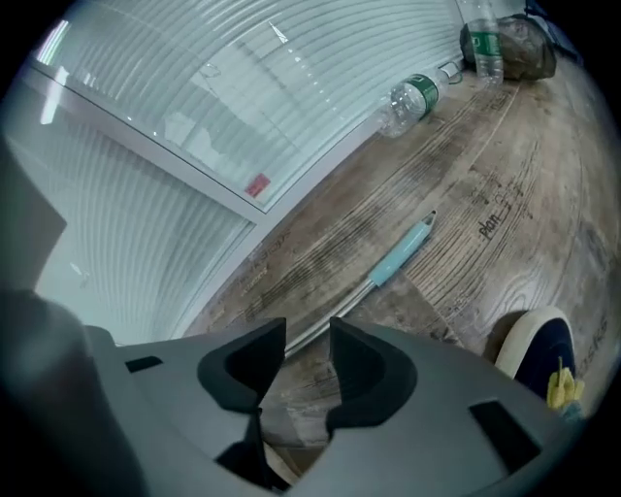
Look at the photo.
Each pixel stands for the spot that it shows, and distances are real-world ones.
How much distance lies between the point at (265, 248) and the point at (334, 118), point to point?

~0.328 meters

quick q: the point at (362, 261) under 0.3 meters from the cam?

yep

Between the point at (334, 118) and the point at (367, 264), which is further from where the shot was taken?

That's the point at (334, 118).

